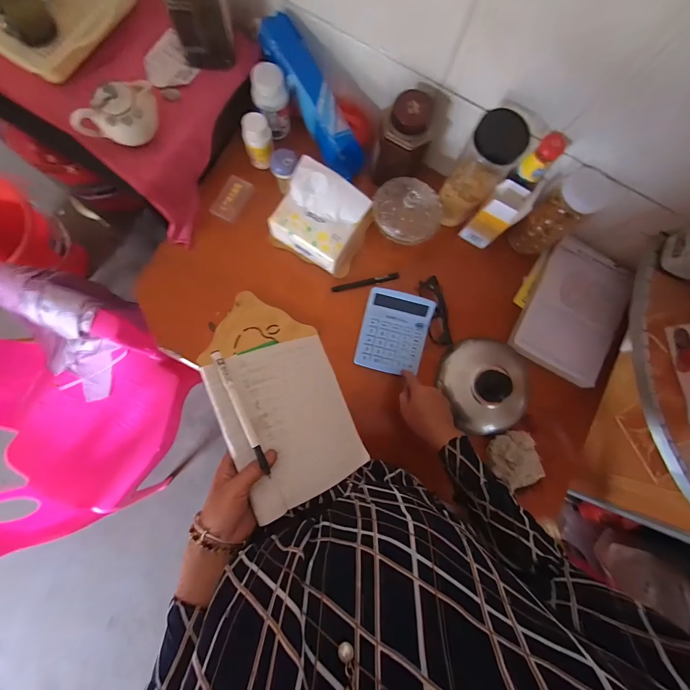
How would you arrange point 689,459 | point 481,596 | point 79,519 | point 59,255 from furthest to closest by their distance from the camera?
point 59,255 > point 79,519 > point 689,459 > point 481,596

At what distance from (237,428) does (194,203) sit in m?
0.45

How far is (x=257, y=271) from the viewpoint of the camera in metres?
0.69

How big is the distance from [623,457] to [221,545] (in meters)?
0.97

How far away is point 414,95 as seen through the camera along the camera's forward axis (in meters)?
0.52

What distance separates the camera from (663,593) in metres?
1.27

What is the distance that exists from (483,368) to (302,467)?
0.39 meters

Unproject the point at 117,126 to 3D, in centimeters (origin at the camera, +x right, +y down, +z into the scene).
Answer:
(-34.3, -32.8, 48.5)

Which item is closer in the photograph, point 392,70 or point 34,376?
point 392,70

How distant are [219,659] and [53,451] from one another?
956 mm

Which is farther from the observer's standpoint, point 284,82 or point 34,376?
point 34,376

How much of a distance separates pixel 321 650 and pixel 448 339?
0.49 meters

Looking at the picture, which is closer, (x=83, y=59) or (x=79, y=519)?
(x=83, y=59)

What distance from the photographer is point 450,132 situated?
0.57 metres

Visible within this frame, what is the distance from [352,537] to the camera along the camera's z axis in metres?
0.30

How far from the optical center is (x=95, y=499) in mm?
880

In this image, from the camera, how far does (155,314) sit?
638 mm

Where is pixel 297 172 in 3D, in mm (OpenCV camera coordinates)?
(-75, -271, 507)

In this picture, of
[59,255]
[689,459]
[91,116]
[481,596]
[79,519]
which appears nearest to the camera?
[481,596]

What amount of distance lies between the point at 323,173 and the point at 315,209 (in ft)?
0.19

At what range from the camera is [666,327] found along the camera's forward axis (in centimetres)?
54.7

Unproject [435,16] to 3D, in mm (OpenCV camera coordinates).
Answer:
(128, -465, 455)

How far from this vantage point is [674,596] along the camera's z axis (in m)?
1.27
